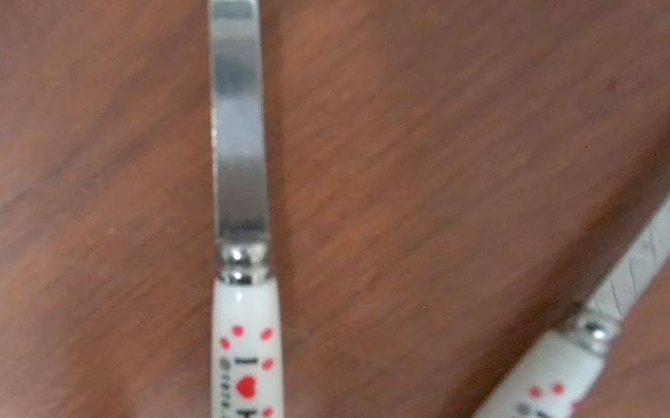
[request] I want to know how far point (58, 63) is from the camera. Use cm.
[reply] That's 6.3 cm.
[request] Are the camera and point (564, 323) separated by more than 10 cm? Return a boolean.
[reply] False
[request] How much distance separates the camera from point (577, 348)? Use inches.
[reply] Roughly 3.3 in from the viewpoint.
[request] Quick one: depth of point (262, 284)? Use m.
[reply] Maybe 0.070 m.
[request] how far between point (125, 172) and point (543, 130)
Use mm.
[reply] The distance is about 61 mm.
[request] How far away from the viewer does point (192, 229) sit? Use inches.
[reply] About 2.8 in.
